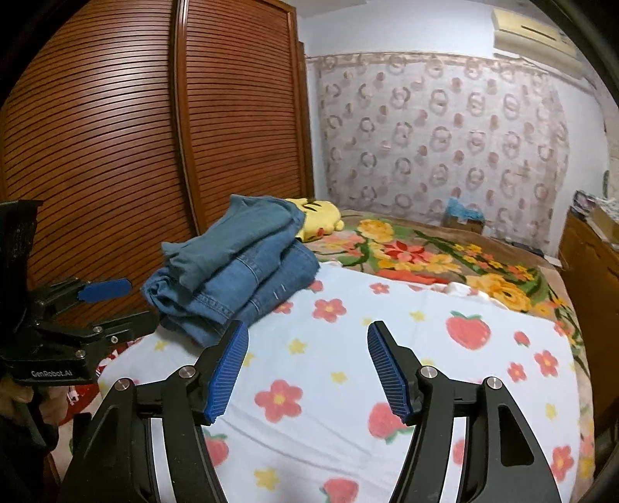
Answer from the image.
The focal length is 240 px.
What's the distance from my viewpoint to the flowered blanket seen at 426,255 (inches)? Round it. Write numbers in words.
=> thirty-nine inches
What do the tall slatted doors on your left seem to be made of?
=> Reddish-brown wood
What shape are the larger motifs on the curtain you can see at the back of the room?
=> They are ring-shaped.
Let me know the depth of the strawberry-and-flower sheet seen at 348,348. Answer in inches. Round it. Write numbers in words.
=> eleven inches
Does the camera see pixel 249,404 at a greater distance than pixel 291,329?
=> no
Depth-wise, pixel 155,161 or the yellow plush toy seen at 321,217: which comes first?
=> pixel 155,161
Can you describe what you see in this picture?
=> A bedroom with a bed covered in brightly patterned bedding, a stack of folded dark blue and teal clothes on it, a tall slatted wardrobe on the left, a curtained window at the back, and black gripper jaws with blue pads in the foreground.
